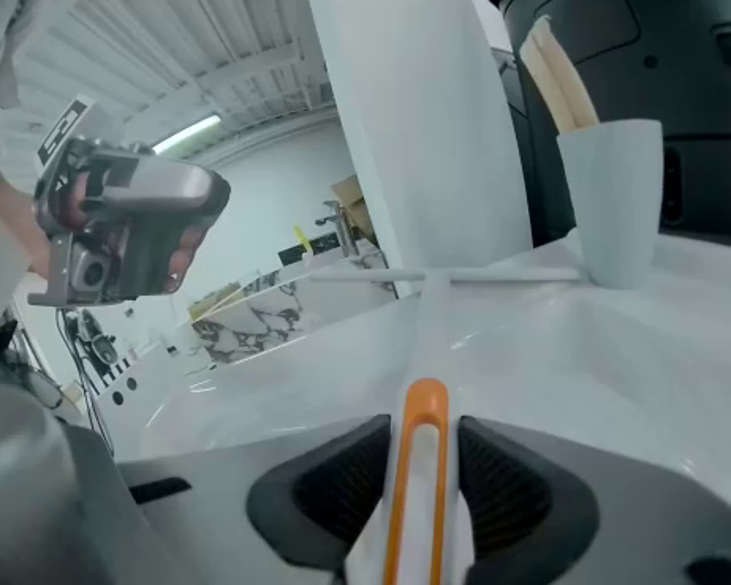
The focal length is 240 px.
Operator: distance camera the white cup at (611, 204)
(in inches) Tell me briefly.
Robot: The range from the camera to the white cup at (611, 204) is 4.0 inches.
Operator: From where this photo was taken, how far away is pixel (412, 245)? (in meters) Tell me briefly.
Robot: Pixel (412, 245) appears at a camera distance of 0.332 meters.
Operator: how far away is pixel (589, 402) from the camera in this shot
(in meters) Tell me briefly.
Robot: Pixel (589, 402) sits 0.095 meters from the camera.
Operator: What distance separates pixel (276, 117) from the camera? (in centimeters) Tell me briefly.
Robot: Pixel (276, 117) has a depth from the camera of 326.1 centimeters.
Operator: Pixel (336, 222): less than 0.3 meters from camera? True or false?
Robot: False
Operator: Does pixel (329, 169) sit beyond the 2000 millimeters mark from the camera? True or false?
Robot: True
